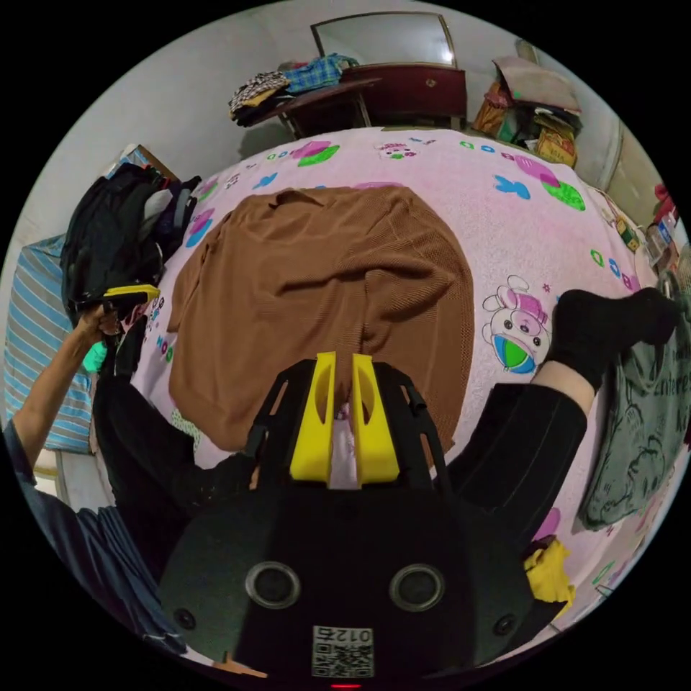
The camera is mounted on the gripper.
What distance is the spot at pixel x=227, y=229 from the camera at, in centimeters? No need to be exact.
approx. 37 cm

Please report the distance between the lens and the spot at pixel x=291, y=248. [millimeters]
approx. 311 mm

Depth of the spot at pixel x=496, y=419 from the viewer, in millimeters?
approx. 178 mm

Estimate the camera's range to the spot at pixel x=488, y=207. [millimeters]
approx. 233 mm

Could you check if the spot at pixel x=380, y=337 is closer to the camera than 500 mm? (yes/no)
yes

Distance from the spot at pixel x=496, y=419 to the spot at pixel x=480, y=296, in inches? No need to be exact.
approx. 6 in

